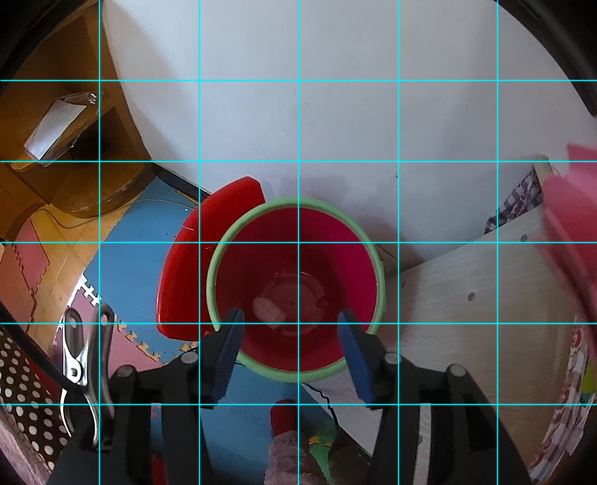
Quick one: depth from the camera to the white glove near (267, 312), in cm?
roughly 48.8 cm
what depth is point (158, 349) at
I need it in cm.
roughly 63.8 cm
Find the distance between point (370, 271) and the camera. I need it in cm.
roughly 31.6 cm
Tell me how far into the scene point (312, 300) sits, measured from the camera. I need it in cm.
roughly 50.8 cm
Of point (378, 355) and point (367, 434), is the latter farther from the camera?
yes
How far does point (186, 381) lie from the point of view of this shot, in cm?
roughly 6.3 cm
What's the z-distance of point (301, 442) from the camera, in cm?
roughly 52.2 cm
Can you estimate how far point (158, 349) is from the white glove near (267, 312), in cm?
roughly 46.6 cm
